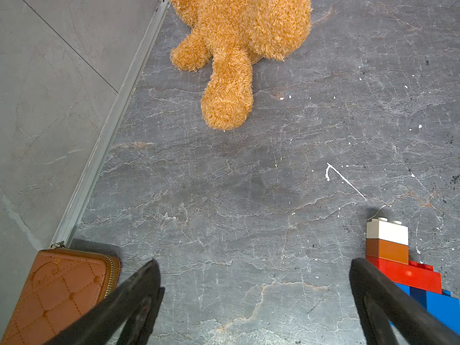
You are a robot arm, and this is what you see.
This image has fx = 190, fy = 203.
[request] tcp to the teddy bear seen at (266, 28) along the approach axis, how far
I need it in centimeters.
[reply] Roughly 18.1 centimeters.
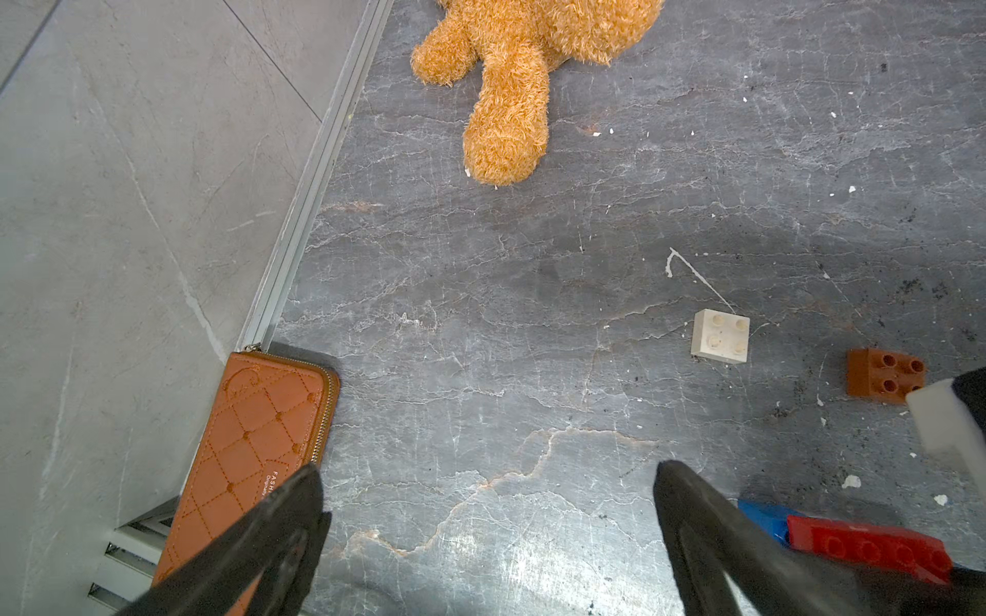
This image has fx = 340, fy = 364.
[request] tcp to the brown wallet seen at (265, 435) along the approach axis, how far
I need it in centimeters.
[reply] Roughly 13.7 centimeters.
